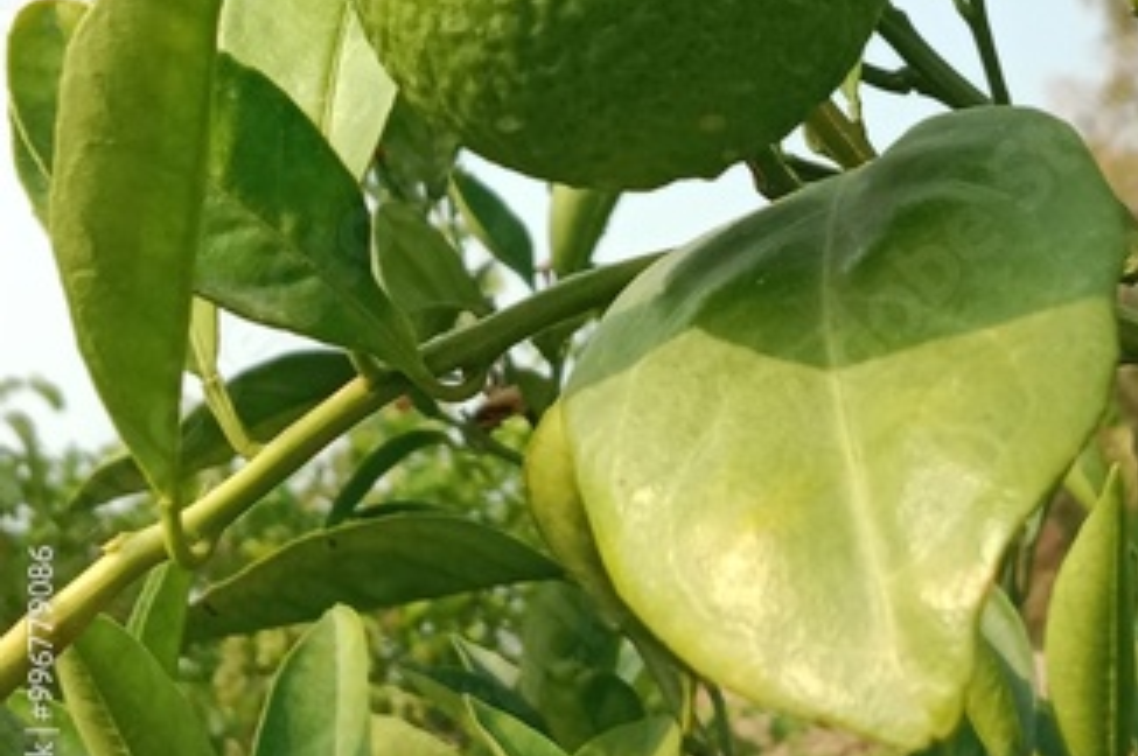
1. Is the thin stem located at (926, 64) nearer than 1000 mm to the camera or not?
yes
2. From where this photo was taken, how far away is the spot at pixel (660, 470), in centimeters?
34.3 cm from the camera.
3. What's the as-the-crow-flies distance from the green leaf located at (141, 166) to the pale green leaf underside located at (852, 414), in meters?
I'd say 0.082 m.
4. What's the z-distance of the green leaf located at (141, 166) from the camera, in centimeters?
Looks like 37.1 cm.
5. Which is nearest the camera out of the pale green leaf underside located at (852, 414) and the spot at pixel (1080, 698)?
The pale green leaf underside located at (852, 414), by the look of it.
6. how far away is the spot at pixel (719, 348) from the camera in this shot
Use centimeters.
Depth: 35.8 cm.
